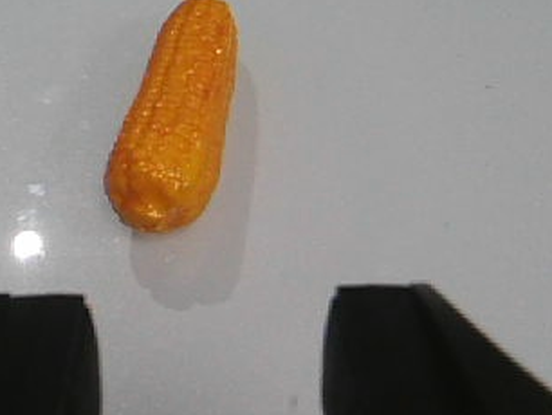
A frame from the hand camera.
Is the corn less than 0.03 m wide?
no

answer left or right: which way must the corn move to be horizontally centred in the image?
right

